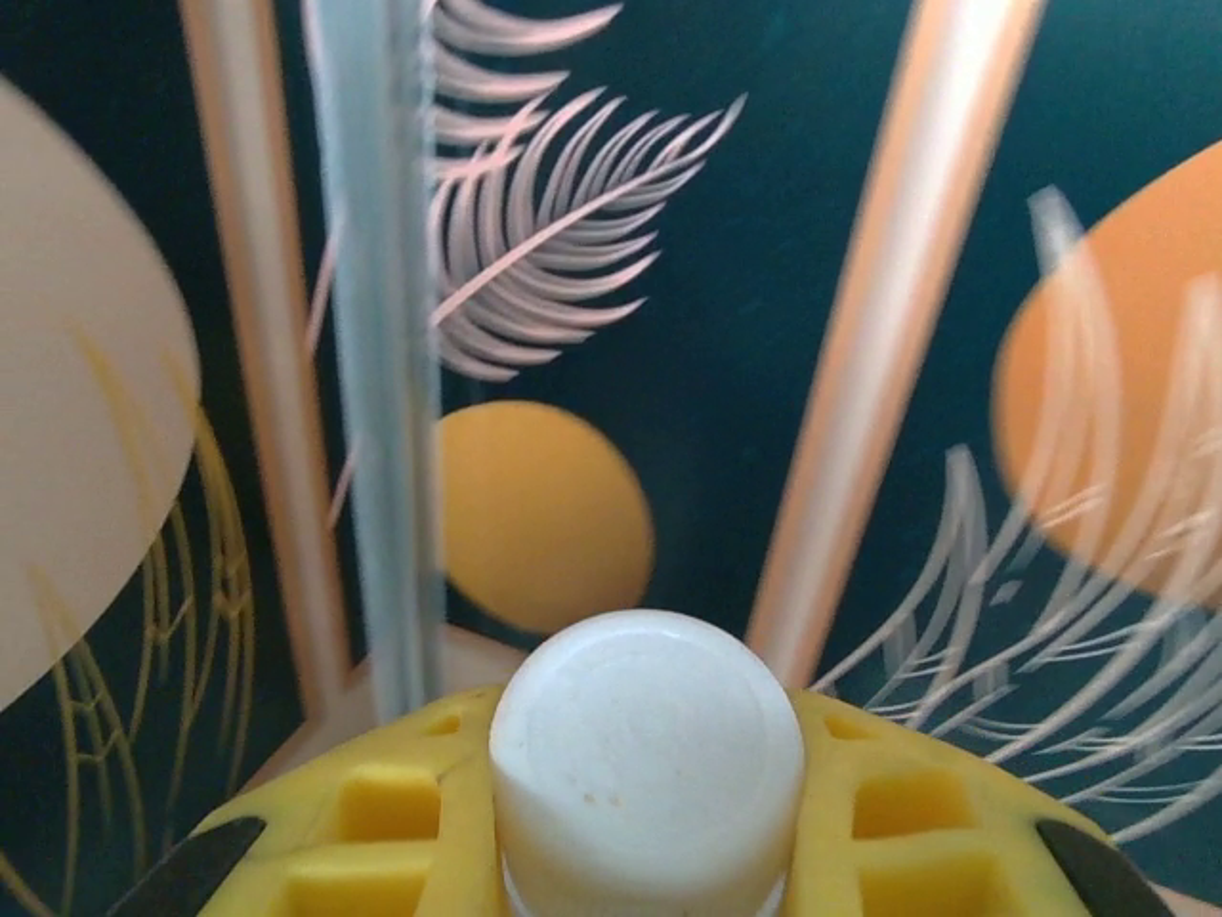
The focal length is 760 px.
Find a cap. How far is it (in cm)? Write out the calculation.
Pixel: (646, 749)
Endpoints: (491, 763), (802, 763)
Size in the image = 802 - 491 = 311 px
Actual size: about 3.0 cm
Distance from the camera = focal length * actual size / size in the image = 760 * 3.0 / 311 = 7.3 cm
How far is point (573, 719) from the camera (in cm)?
7.6
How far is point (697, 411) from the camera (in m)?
0.406
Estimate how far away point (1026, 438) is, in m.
0.349
